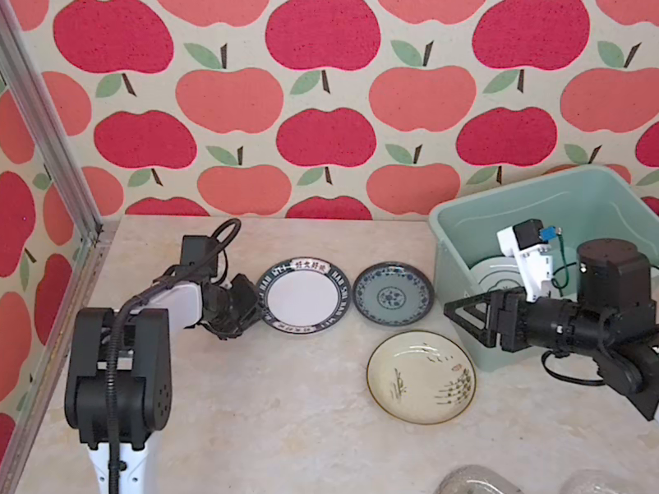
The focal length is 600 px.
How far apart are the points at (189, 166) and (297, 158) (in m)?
0.213
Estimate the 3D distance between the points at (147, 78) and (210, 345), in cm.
46.9
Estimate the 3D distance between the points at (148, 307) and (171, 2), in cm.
53.2
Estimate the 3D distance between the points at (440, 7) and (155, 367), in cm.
70.8
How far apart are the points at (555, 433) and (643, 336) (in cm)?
39.8
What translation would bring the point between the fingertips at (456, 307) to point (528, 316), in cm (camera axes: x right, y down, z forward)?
6.5, 0.6, -8.5
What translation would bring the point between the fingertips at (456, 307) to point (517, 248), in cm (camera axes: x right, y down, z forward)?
5.6, -7.0, -7.0
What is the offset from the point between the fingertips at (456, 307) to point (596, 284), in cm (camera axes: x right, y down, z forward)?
11.1, -2.9, -15.4
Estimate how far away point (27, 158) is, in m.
1.070
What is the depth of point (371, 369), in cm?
98.8
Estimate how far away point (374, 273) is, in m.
1.142
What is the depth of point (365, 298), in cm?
111.3
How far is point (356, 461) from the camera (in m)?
0.916
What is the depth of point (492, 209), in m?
1.035
